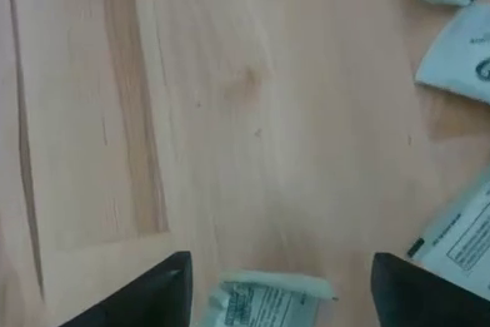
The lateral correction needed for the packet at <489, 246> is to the right.
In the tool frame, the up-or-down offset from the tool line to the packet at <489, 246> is 0.001 metres up.
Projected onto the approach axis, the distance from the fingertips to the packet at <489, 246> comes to 0.012 metres.
